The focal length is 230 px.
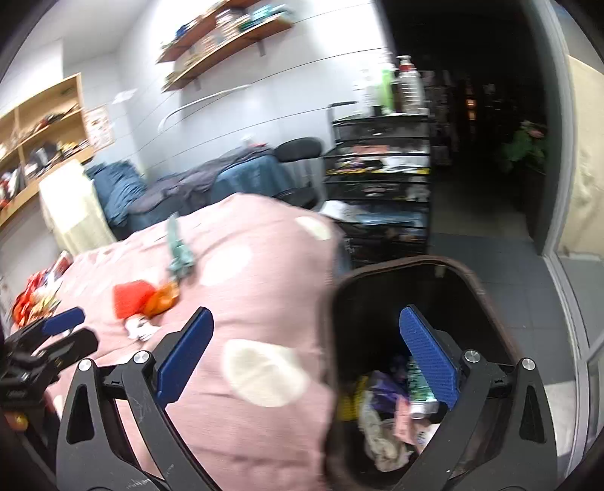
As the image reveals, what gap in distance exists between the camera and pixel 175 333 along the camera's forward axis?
82 mm

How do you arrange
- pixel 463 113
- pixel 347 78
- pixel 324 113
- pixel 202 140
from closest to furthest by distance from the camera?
1. pixel 347 78
2. pixel 324 113
3. pixel 202 140
4. pixel 463 113

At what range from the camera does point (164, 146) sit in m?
2.009

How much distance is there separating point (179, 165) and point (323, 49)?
1.798 meters

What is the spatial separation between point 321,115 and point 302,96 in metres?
0.171

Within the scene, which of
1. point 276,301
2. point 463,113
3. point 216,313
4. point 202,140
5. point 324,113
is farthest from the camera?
point 463,113

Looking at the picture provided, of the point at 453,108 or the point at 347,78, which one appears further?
the point at 453,108

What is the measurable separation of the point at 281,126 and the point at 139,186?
58.67 inches

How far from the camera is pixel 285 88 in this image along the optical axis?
1.187 meters

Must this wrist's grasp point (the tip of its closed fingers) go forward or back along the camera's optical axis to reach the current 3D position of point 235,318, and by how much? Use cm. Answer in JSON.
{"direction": "forward", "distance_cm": 7.7}

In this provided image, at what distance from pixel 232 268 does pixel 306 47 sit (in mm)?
1343

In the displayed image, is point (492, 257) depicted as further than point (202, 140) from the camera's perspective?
No

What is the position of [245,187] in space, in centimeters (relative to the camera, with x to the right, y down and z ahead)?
(-30.8, -28.3, 112.5)

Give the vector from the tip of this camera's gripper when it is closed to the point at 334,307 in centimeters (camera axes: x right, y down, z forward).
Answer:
(3.4, 4.3, 15.4)

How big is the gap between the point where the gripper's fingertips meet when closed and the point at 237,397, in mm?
94

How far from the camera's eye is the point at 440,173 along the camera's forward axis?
245.8 cm

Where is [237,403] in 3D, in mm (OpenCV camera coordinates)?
(-51, 117, 136)

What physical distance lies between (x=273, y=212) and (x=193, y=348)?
1.130 feet

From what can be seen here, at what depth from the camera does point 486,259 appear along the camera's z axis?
1.109 metres

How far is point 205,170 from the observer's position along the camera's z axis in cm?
104.5

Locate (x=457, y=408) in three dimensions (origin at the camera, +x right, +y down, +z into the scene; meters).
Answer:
(0.044, 0.047, 0.044)

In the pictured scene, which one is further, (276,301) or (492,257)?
(492,257)

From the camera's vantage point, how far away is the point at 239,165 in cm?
111.3

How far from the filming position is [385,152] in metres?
0.654

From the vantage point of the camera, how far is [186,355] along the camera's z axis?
78mm

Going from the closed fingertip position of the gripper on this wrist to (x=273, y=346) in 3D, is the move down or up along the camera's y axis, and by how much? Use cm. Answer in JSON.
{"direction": "down", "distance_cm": 4.8}

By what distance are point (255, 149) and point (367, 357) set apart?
1.252m
